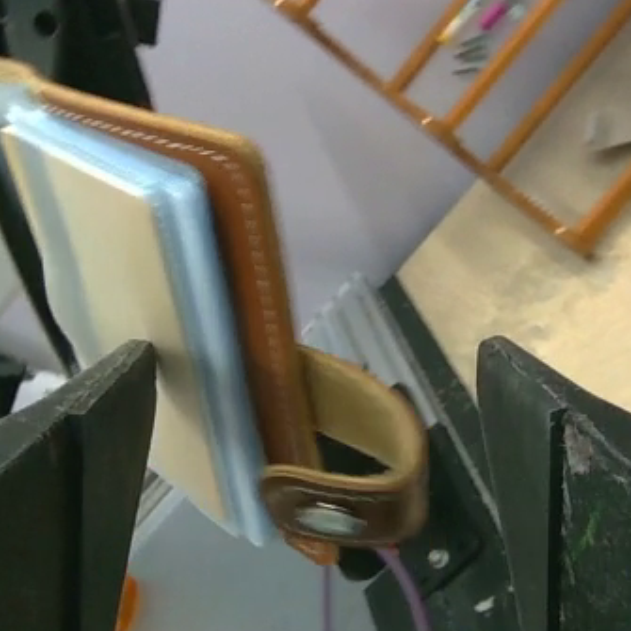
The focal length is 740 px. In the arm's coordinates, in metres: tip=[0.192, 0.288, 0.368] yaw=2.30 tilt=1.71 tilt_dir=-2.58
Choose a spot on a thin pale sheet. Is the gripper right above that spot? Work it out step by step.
Thin pale sheet: pixel (123, 215)
Spot straight below the gripper: (315, 352)
Offset right in the image ≈ 0.004 m
Offset up in the image ≈ -0.001 m
Image right, in the arm's axes = (cos(yaw), sin(yaw)) = (cos(2.30), sin(2.30)) = (-0.666, 0.746)
Image up, in the arm's axes = (-sin(yaw), cos(yaw)) = (-0.746, -0.666)
Move = offset right × image right + offset up × image up = 0.004 × (-0.666, 0.746) + (-0.001) × (-0.746, -0.666) = (-0.002, 0.004) m
New position = tip + move = (0.192, 0.288) + (-0.002, 0.004) = (0.190, 0.292) m
Distance to move = √((-0.002)² + 0.004²) = 0.004 m
Lined up (within 0.02 m)? 0.004 < 0.02, so yes
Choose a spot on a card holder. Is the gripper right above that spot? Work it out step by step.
Card holder: pixel (306, 394)
Spot straight below the gripper: (315, 352)
Offset right in the image ≈ 0.001 m
Offset up in the image ≈ -0.014 m
Image right, in the arm's axes = (cos(yaw), sin(yaw)) = (cos(2.30), sin(2.30)) = (-0.666, 0.746)
Image up, in the arm's axes = (-sin(yaw), cos(yaw)) = (-0.746, -0.666)
Move = offset right × image right + offset up × image up = 0.001 × (-0.666, 0.746) + (-0.014) × (-0.746, -0.666) = (0.010, 0.010) m
New position = tip + move = (0.192, 0.288) + (0.010, 0.010) = (0.202, 0.298) m
Distance to move = √(0.010² + 0.010²) = 0.014 m
Lined up (within 0.02 m)? 0.014 < 0.02, so yes
